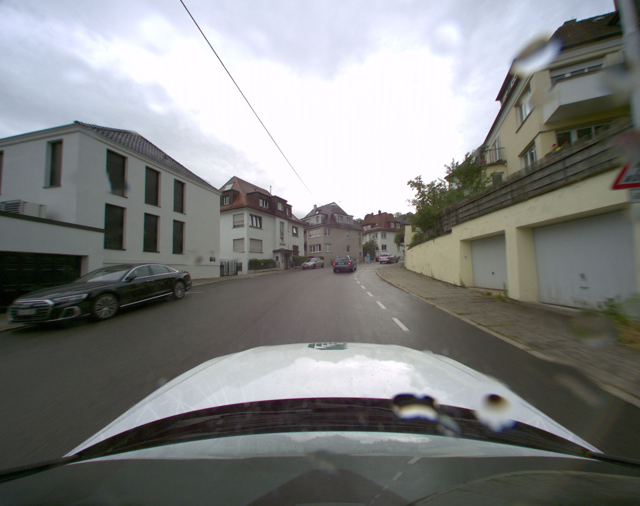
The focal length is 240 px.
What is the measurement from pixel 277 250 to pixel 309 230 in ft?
56.8

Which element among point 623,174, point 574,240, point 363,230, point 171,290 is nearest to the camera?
point 623,174

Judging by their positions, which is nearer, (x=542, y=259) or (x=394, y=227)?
(x=542, y=259)

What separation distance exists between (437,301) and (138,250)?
15810 millimetres

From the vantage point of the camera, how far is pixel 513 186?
7.43m

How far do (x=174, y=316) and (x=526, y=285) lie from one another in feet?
32.9

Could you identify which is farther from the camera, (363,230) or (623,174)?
(363,230)

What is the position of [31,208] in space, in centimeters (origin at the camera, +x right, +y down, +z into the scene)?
(-1275, -186, 1042)

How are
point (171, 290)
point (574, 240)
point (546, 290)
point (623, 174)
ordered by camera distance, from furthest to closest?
1. point (171, 290)
2. point (546, 290)
3. point (574, 240)
4. point (623, 174)

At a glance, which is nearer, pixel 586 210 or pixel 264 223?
pixel 586 210

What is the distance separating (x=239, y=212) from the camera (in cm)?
2904

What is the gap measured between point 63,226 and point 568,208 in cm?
1643

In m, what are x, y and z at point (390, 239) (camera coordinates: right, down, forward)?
(16.36, -2.91, 59.73)

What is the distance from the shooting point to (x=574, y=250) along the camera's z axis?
582cm

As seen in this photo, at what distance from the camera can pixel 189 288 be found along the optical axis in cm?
1025

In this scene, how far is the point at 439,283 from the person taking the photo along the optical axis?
1087 centimetres

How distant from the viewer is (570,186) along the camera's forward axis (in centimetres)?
549

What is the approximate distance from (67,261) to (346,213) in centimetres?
4712

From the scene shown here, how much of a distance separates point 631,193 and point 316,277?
13653mm

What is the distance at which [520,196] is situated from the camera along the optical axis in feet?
23.8

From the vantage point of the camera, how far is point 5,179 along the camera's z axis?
12.3 m

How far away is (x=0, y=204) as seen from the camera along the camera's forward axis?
1217 cm

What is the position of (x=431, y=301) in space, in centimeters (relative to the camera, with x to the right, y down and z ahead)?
(330, 152, 734)
